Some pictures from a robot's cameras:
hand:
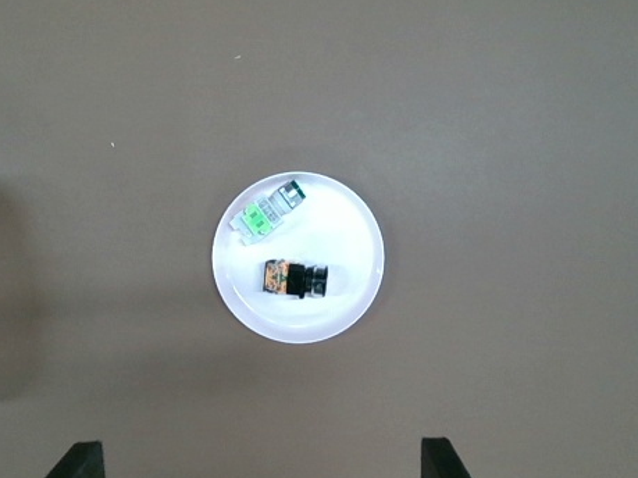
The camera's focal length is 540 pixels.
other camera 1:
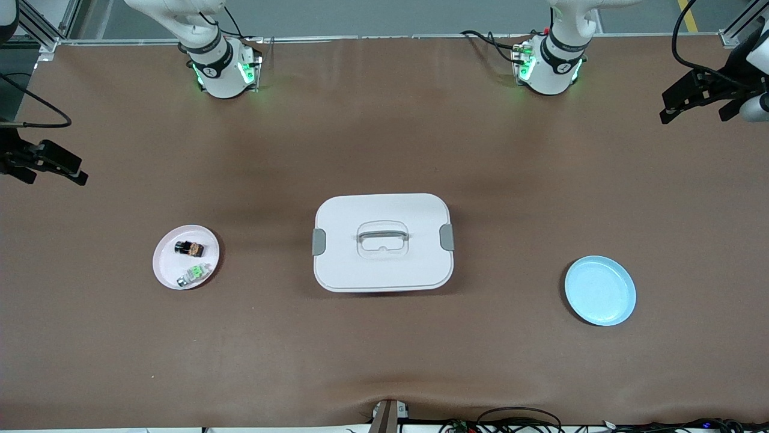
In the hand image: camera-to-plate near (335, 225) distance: 23.3 inches.
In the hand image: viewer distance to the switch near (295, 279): 22.3 inches.
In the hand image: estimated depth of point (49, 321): 23.4 inches.
